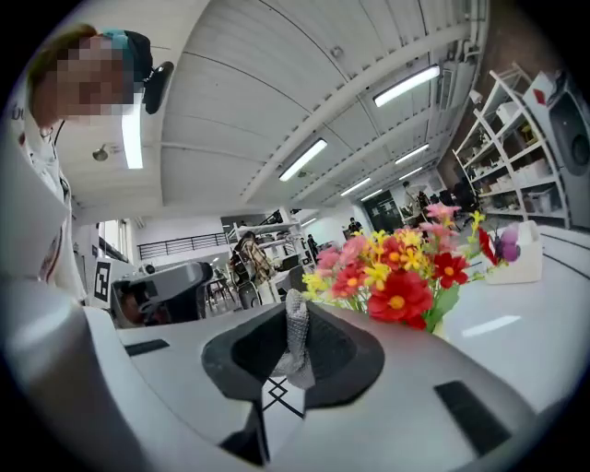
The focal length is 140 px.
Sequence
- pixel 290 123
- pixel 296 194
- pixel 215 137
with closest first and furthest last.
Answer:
pixel 215 137 < pixel 290 123 < pixel 296 194

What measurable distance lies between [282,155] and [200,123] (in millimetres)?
1470

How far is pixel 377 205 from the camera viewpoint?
5.202 metres

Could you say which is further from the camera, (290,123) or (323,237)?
(323,237)

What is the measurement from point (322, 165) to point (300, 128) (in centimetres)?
163.2

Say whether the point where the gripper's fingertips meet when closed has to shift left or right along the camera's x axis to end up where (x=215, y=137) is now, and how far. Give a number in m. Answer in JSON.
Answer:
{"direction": "left", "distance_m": 1.225}

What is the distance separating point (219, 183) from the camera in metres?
2.767

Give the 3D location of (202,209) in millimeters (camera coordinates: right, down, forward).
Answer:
(-2341, -626, 3013)

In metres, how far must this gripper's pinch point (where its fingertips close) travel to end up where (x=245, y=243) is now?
2.022

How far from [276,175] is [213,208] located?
1804 millimetres

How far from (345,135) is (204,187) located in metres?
3.270

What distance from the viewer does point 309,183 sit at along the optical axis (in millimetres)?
4348

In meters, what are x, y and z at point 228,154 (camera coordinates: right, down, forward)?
(-1.212, -1.414, 2.090)

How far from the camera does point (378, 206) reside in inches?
204.24

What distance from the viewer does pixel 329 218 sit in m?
5.162

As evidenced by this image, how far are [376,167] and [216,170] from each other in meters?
5.219

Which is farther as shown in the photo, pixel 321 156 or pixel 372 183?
pixel 372 183

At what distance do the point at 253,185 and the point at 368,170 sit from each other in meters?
4.124

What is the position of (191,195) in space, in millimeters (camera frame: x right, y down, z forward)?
(-2430, -899, 2675)

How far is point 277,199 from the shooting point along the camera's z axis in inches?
181.08

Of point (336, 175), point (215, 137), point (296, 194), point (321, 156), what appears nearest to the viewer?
point (215, 137)

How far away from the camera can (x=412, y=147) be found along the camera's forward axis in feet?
11.804

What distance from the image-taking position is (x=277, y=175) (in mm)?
3311

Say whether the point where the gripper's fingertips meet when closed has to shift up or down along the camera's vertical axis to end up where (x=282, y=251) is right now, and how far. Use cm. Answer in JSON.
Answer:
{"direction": "down", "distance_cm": 58.0}

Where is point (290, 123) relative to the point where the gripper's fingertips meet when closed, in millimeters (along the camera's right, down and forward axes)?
(-102, -1880, 1823)

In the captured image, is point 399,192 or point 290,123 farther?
point 399,192

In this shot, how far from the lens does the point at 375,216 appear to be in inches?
210.92
